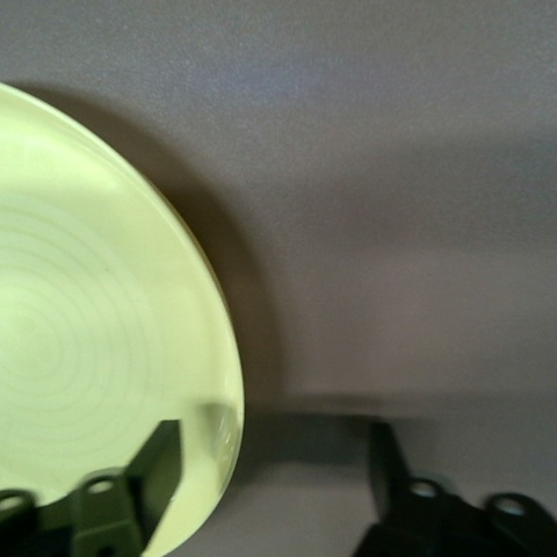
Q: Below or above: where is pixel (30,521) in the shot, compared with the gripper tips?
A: Below.
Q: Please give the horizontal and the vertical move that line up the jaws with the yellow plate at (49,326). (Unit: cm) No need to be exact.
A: 8 centimetres to the left, 4 centimetres up.
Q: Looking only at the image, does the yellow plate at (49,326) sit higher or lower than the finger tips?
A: Higher.
